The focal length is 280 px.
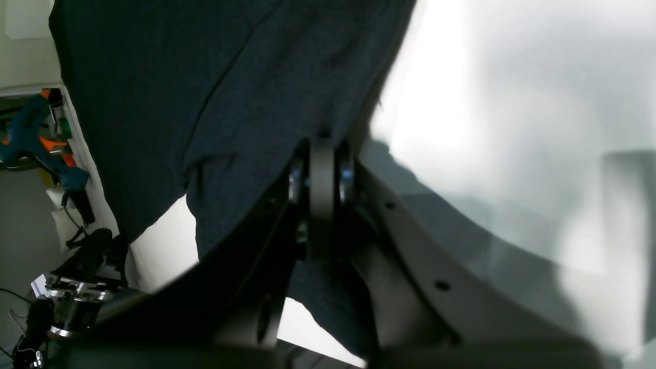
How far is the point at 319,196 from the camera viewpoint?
3.71 inches

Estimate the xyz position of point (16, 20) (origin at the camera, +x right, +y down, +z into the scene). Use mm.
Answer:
(-596, -313, 520)

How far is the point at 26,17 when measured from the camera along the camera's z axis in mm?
529

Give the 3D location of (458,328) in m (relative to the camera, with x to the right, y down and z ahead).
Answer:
(0.022, 0.025, 0.048)

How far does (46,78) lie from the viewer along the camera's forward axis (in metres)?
0.536

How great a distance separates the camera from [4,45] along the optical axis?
0.505 metres

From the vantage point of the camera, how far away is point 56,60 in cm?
54.5

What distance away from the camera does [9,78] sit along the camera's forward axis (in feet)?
1.655

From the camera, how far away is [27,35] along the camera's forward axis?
52.8cm

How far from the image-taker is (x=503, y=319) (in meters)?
0.051
